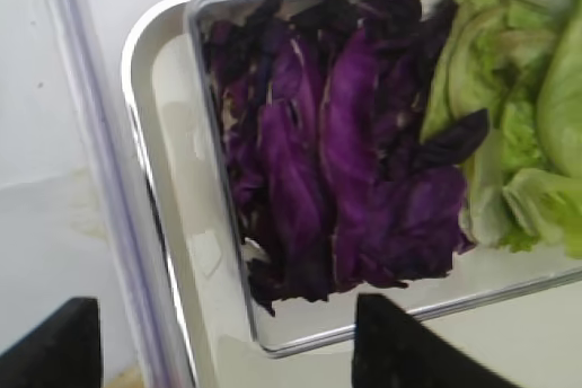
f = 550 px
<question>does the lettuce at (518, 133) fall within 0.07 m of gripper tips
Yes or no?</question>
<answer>No</answer>
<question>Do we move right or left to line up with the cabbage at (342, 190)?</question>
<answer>right</answer>
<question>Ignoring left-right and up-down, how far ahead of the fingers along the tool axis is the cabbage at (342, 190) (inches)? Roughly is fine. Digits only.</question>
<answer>4</answer>
